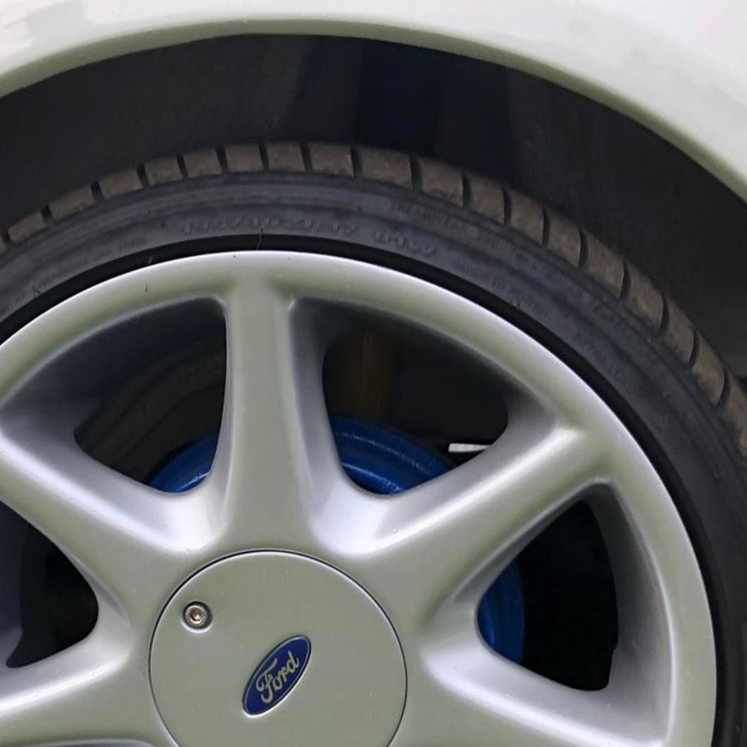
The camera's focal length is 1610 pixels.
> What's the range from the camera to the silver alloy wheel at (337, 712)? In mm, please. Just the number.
877
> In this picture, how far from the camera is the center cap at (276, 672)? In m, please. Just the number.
0.878
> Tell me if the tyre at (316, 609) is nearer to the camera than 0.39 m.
No.
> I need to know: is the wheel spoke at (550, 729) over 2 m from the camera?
No.
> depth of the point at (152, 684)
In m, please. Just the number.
0.894
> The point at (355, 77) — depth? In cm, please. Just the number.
88.8
